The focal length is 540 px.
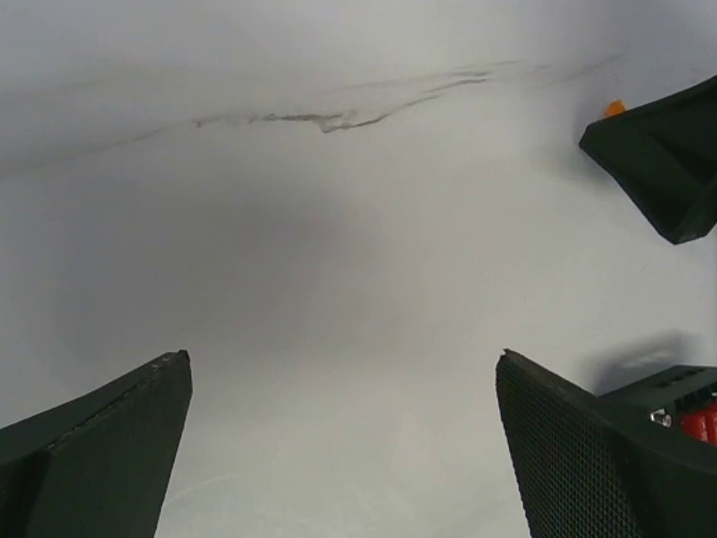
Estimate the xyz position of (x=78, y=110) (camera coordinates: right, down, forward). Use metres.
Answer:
(-0.090, -0.051, 0.173)

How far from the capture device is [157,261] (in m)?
0.180

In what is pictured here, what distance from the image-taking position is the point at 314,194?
21.0cm

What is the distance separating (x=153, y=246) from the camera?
18.0cm

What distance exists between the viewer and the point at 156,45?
0.187 m

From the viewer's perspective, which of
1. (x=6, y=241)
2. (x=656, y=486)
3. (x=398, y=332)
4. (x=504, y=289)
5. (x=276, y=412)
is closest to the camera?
(x=656, y=486)

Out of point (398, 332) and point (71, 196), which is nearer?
point (71, 196)

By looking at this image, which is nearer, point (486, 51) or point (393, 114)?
point (393, 114)

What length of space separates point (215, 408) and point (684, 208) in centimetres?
20.5

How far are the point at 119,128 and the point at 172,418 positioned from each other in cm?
10.0

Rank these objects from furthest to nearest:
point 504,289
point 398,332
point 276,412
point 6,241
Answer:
point 504,289 > point 398,332 > point 276,412 > point 6,241

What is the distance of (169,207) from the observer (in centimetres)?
18.4

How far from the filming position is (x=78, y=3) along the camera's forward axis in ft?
0.579

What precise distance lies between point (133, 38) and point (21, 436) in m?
0.145

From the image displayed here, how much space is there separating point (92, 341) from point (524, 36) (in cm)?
24.0

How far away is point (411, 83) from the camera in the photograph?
23.7 cm

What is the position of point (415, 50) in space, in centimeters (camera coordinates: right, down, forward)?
(2.5, -9.5, 24.0)

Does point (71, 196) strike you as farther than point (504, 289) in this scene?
No

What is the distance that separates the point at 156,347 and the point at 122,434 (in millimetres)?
75

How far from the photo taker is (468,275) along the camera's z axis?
0.243 metres

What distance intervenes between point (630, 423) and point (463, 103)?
0.187 meters

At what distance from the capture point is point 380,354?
0.217 m

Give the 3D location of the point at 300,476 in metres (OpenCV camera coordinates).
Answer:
(-0.022, 0.076, 0.196)
